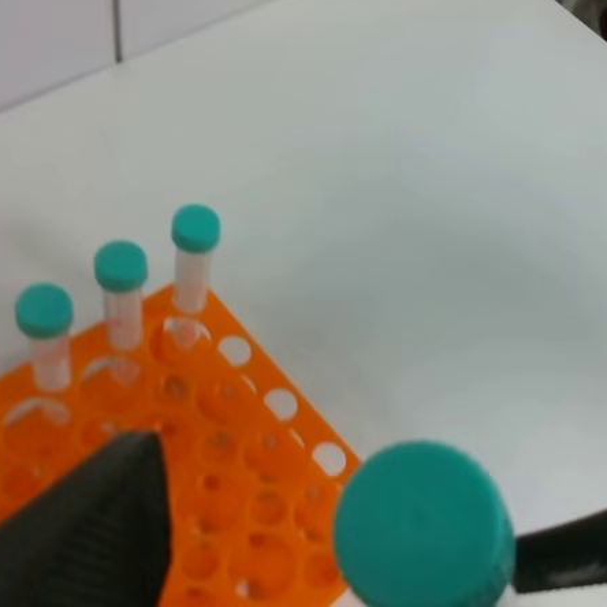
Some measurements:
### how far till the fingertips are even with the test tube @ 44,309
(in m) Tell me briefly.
0.179 m more.

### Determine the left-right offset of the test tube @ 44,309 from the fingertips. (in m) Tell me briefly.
0.137 m to the left, more or less.

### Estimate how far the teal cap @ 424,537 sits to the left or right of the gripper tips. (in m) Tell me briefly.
Estimate: 0.002 m to the left.

